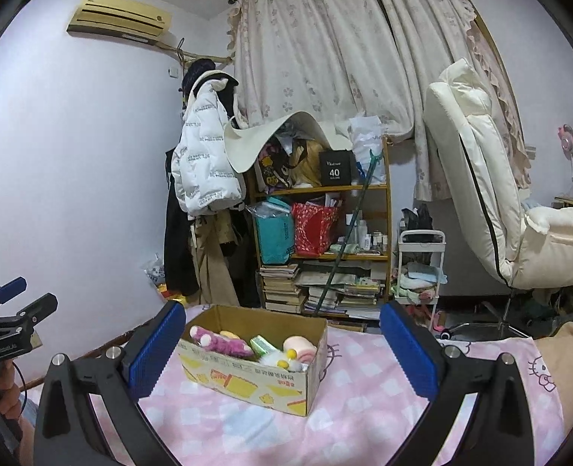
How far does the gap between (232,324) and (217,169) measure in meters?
0.688

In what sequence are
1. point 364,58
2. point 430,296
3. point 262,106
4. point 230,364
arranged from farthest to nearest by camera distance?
1. point 262,106
2. point 364,58
3. point 430,296
4. point 230,364

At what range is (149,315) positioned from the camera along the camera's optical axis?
3.955 ft

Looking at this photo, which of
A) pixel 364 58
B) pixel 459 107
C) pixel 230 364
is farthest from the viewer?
pixel 364 58

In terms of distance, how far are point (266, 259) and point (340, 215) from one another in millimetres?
442

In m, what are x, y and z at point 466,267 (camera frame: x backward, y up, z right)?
(-1.048, -0.196, 1.056)

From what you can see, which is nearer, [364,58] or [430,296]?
[430,296]

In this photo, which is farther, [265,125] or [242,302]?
[242,302]

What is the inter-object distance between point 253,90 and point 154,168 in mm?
793

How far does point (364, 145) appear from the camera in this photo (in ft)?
3.109

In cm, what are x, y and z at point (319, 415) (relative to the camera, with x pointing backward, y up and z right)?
(-27.9, -28.8, 5.4)

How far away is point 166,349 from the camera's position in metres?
0.079

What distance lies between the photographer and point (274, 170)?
113.3 cm

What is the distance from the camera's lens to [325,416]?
277 millimetres

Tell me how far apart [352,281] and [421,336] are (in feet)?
3.612

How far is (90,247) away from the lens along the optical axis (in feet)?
2.943

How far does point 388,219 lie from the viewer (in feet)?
3.094

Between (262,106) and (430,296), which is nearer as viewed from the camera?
(430,296)

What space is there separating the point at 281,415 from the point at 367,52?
154.5 cm

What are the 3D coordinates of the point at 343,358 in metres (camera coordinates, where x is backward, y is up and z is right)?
(-0.410, -0.254, 0.117)

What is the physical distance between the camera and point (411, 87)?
0.882 metres

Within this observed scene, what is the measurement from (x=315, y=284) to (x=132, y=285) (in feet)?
3.447

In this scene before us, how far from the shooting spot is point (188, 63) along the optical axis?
1.320 m
